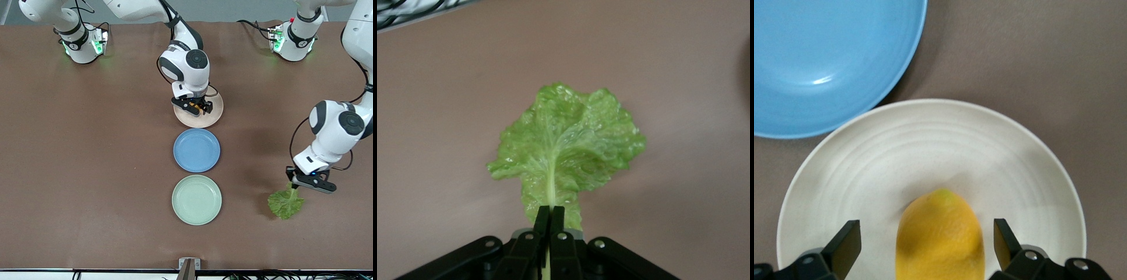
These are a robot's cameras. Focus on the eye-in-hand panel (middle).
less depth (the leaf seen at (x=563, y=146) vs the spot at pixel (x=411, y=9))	The leaf seen at (x=563, y=146).
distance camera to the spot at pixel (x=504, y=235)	251 millimetres.
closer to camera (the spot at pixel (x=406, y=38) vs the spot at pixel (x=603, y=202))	The spot at pixel (x=603, y=202).
